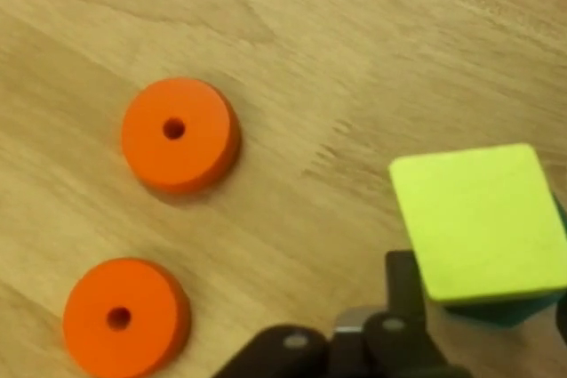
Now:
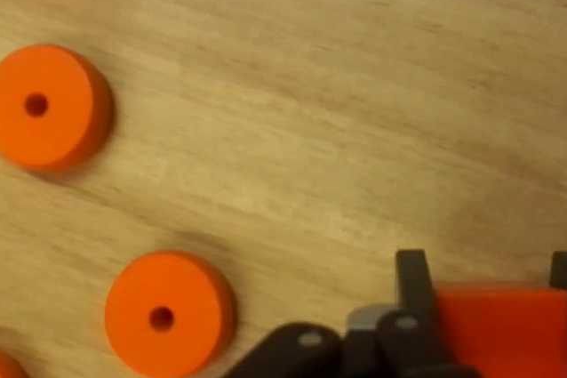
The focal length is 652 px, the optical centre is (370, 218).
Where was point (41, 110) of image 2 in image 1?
[120, 320]
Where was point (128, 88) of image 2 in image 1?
[208, 315]
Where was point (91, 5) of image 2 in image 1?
[192, 227]
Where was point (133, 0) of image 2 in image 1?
[234, 233]
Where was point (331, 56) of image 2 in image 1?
hidden
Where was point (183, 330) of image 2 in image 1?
out of view
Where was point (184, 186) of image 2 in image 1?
out of view
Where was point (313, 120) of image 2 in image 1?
out of view
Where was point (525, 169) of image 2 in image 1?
out of view
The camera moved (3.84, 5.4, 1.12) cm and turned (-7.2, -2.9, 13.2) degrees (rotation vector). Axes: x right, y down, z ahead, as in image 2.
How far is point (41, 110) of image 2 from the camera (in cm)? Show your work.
Same point in image 1: (120, 320)
Lens distortion: small
With the camera's turn undone = (120, 320) rotated by (7.2, 2.9, -13.2) degrees = (180, 286)
Disparity in y = 286 - 110 = 176 px
Pixels from centre = 286 - 218 = 68 px
Depth = (focal length · move down - pixels from centre · move ahead) / disparity = (652 · 5.4 - 68 · 1.12) / 176 = (3520.8 - 76.16) / 176 = 3444.64 / 176 = 19.6 cm
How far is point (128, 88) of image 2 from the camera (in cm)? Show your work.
Same point in image 1: (208, 315)
Lens distortion: small
With the camera's turn undone = (208, 315) rotated by (7.2, 2.9, -13.2) degrees = (261, 262)
Disparity in y = 262 - 88 = 174 px
Pixels from centre = 262 - 218 = 44 px
Depth = (focal length · move down - pixels from centre · move ahead) / disparity = (652 · 5.4 - 44 · 1.12) / 174 = (3520.8 - 49.28) / 174 = 3471.52 / 174 = 20.0 cm
